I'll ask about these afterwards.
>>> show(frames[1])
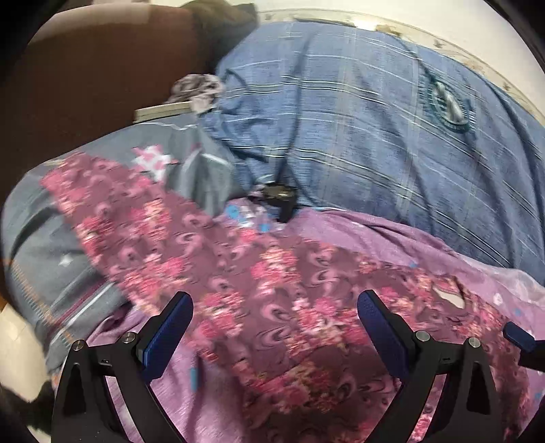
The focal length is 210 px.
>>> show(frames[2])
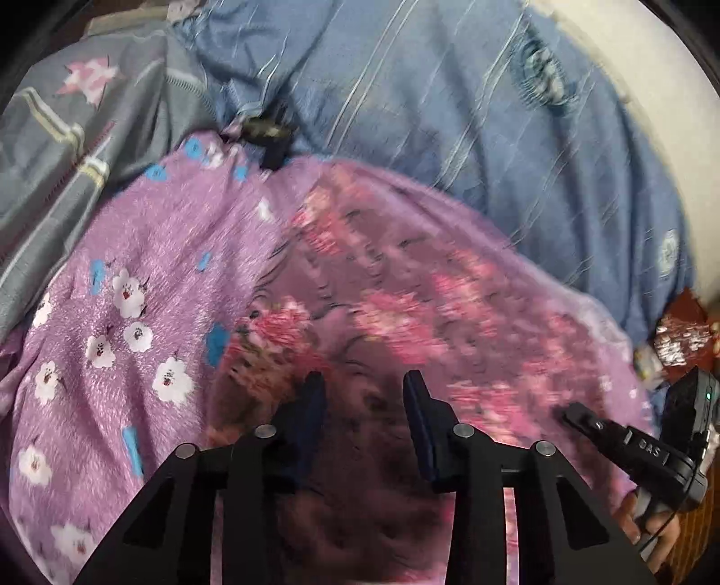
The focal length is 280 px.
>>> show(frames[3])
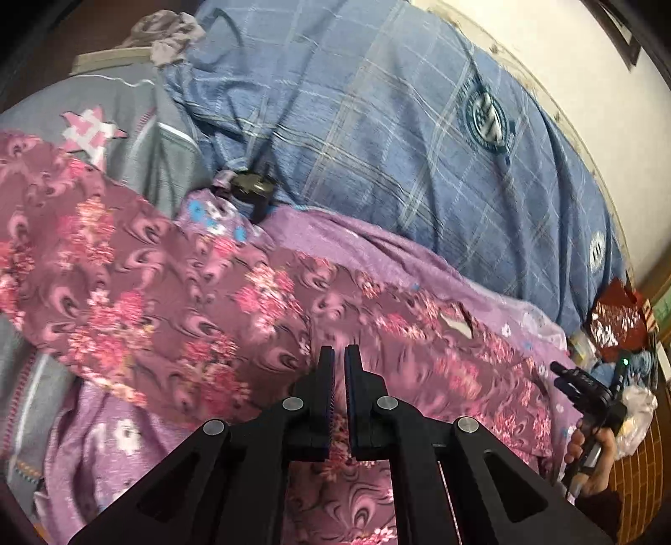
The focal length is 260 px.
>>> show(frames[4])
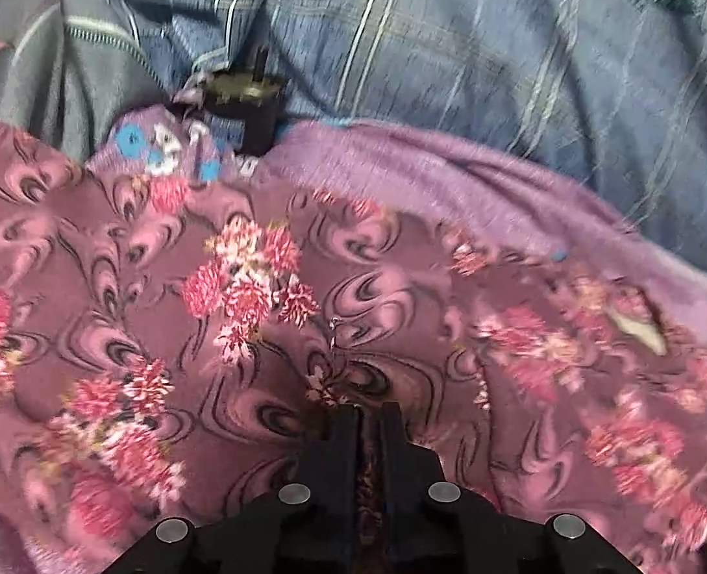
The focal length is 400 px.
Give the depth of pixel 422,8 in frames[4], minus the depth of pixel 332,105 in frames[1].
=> -58mm
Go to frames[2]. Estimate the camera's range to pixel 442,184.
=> 282mm
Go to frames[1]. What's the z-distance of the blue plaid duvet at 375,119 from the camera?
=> 320mm
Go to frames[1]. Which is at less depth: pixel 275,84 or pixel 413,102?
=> pixel 413,102
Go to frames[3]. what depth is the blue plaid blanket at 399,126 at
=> 356mm
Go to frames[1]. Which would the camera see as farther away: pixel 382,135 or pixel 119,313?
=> pixel 382,135
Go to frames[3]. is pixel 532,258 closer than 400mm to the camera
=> no
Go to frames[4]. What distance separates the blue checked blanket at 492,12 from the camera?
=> 276mm
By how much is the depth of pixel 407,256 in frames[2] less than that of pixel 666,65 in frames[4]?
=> 89mm
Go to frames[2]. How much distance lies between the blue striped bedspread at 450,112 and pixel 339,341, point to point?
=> 274mm
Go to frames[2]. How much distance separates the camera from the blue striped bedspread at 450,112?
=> 239mm
